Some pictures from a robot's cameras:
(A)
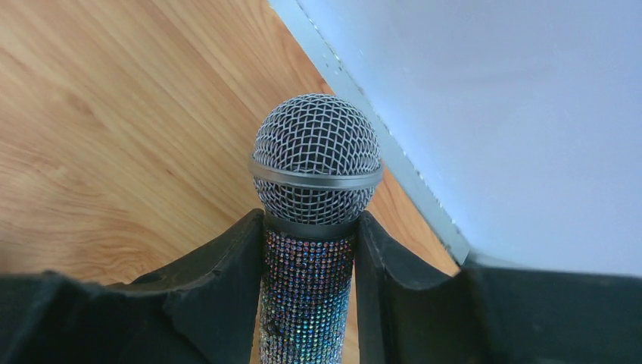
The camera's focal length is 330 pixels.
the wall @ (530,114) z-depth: 17.6 centimetres
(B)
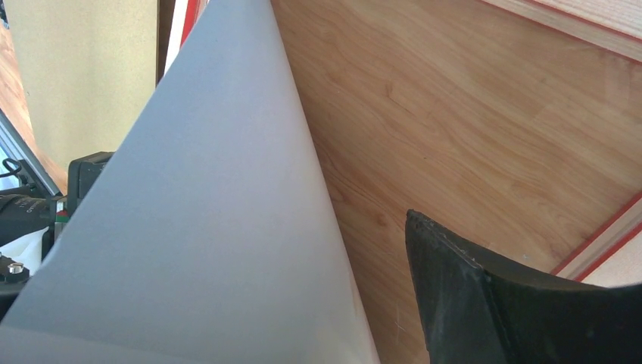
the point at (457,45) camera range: 16.8 centimetres
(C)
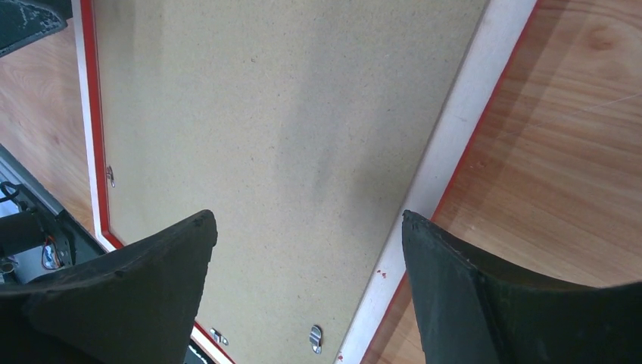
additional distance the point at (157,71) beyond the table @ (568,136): 11.8 centimetres
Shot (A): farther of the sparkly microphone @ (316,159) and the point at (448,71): the point at (448,71)
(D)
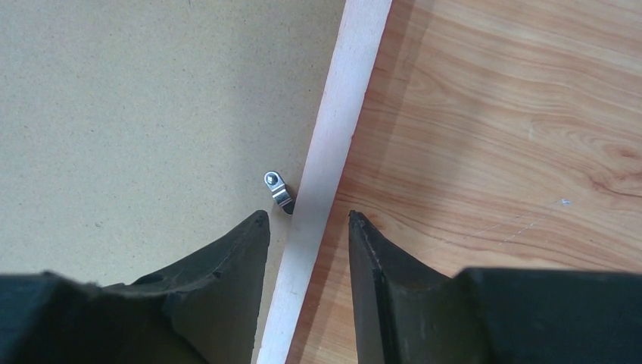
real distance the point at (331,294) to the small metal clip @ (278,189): 6.7 centimetres
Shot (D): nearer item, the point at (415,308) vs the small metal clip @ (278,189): the point at (415,308)
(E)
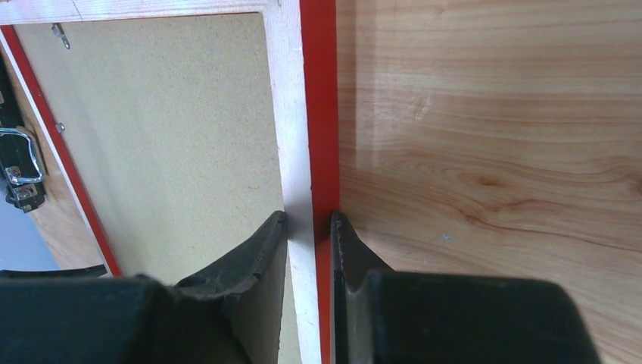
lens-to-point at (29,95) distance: 29.2 centimetres
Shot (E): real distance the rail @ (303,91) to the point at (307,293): 9.8 centimetres
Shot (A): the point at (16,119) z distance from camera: 11.8 centimetres
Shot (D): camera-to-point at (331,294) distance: 17.8 centimetres
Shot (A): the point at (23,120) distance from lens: 11.9 centimetres
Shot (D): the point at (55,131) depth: 16.9 centimetres
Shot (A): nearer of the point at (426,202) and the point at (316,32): the point at (316,32)
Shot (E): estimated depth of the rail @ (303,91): 11.5 centimetres
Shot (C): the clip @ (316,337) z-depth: 22.2 centimetres
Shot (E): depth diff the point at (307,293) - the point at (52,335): 12.9 centimetres
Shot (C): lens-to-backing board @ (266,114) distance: 19.5 centimetres
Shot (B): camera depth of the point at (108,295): 7.9 centimetres
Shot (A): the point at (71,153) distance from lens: 12.8 centimetres
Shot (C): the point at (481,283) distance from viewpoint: 7.3 centimetres
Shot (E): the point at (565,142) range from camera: 8.9 centimetres
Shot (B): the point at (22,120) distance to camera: 61.7 centimetres
